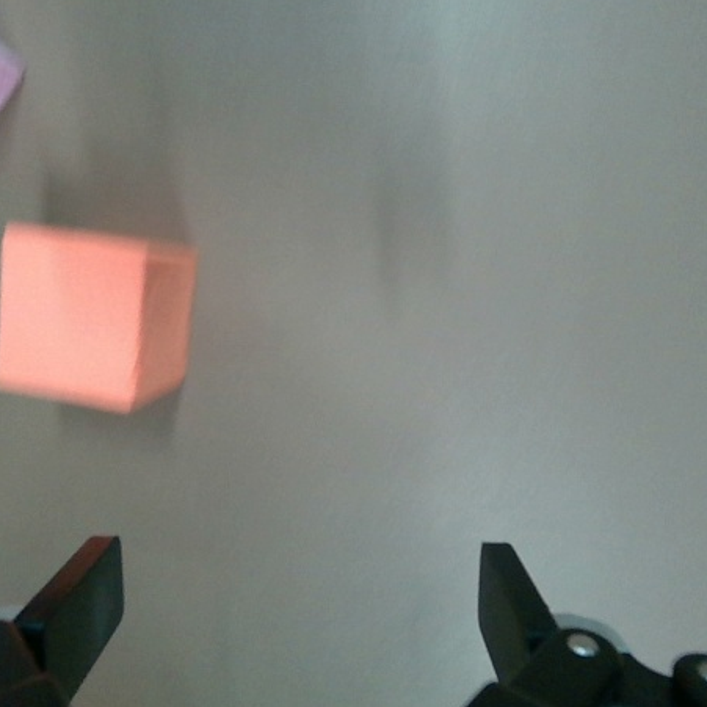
(1) What distance is the small orange foam cube from the robot's fingertips, in cm? Tell me briefly.
Solution: 13.6 centimeters in a straight line.
